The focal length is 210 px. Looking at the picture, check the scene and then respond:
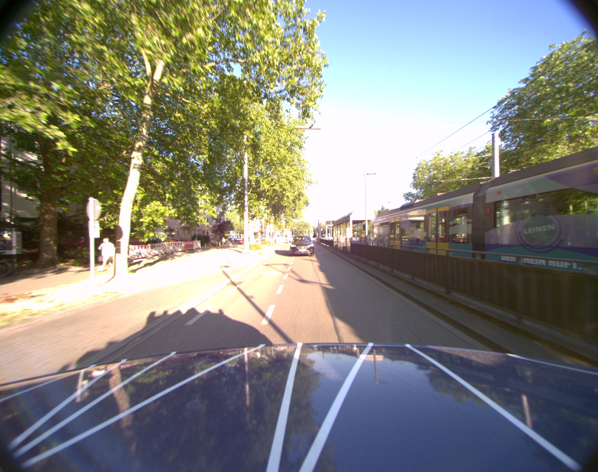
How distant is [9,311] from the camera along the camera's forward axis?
469cm

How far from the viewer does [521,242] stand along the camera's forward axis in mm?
5418

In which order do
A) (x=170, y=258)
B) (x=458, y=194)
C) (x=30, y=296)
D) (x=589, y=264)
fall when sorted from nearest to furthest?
(x=589, y=264) < (x=30, y=296) < (x=458, y=194) < (x=170, y=258)

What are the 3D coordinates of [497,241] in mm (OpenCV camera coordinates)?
(5687, 85, 6068)

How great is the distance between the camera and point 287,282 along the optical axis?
7551mm

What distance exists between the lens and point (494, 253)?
617 cm

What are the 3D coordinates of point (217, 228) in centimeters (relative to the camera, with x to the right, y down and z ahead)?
(-1686, -206, 4272)

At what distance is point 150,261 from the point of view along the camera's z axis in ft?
49.5

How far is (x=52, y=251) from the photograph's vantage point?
36.8 ft

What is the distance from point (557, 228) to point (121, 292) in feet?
35.8

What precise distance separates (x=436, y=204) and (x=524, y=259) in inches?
175

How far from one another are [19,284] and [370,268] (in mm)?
14023

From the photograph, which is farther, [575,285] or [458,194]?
[458,194]

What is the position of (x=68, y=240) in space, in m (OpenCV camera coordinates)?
(-13.54, 0.15, 12.29)

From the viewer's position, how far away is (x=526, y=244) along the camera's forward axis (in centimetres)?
529

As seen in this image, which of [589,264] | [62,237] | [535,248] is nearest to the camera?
[589,264]

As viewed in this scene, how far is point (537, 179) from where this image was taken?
5186mm

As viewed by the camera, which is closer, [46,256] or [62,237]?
[46,256]

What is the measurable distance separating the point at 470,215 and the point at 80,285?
44.9 feet

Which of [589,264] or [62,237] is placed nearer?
[589,264]

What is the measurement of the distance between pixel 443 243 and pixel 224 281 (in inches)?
345

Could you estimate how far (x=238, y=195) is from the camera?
23603mm

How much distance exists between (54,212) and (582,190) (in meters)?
20.1
